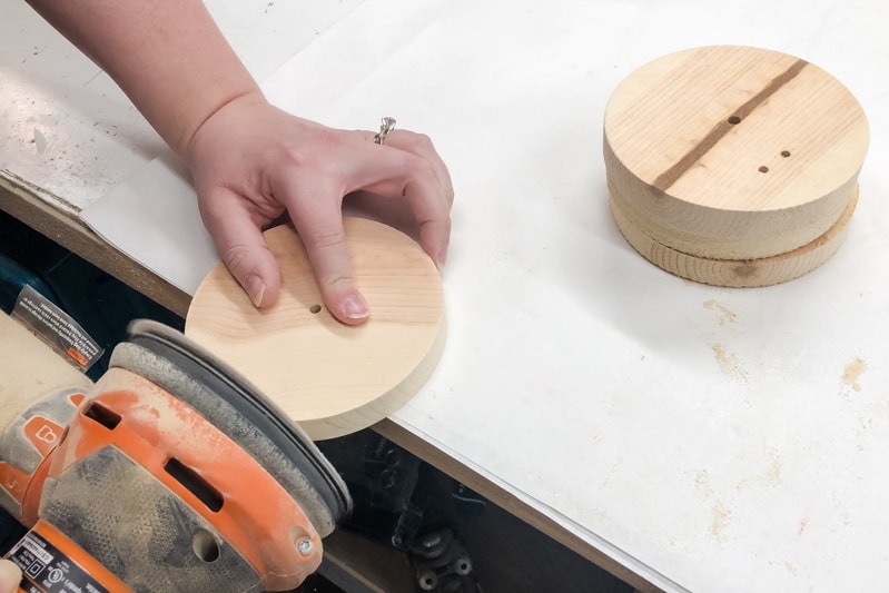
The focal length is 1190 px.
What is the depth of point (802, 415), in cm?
58.7
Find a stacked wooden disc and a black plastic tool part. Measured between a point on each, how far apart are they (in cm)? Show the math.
Stacked wooden disc: pixel (733, 164), depth ≈ 60.1 cm
Black plastic tool part: pixel (247, 408), depth ≈ 51.3 cm
Gap in the image plane ≈ 25.8 cm
Depth gap = 60.1 - 51.3 = 8.8 cm
Distance = √(gap in the image plane² + depth gap²) = √(25.8² + 8.8²) = 27.3 cm
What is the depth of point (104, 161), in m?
0.73
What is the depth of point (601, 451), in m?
0.58
